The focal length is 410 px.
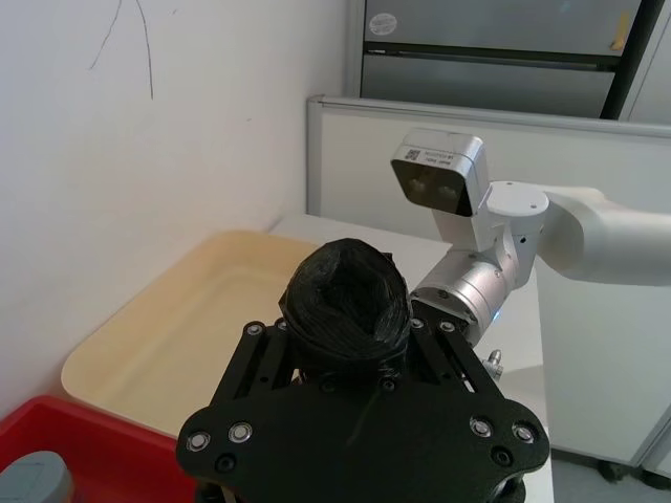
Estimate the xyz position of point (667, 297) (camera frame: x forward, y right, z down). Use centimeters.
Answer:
(101.5, 82.8, 11.0)

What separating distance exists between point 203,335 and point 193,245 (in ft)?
0.47

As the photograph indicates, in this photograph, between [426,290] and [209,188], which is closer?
[426,290]

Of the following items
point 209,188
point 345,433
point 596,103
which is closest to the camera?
point 345,433

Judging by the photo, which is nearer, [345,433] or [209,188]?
[345,433]

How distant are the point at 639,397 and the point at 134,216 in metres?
1.37

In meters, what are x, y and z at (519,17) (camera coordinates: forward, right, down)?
(1.139, 0.516, -0.658)

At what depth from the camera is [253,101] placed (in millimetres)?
737

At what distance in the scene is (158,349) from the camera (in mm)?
573

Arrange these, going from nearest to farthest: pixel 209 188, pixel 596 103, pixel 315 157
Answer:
pixel 209 188, pixel 315 157, pixel 596 103

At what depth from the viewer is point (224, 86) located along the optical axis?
0.64 m

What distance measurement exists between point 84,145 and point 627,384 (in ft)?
4.57

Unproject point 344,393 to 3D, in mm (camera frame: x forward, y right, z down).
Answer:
(120, 3, 41)

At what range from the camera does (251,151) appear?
77.3cm

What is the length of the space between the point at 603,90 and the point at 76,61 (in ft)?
4.32

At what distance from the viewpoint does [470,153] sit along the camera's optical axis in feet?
0.62

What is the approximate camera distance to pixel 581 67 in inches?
45.75

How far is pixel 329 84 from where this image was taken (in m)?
1.11

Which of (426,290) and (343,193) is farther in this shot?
(343,193)

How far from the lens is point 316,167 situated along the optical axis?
1.06m

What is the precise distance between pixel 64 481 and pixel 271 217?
652 mm

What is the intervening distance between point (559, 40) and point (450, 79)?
304 mm

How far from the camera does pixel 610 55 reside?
1.12 meters
